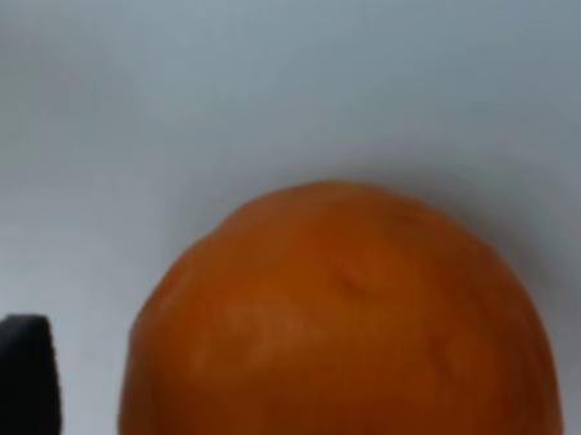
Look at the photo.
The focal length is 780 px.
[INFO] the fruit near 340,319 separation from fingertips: 1 centimeter.
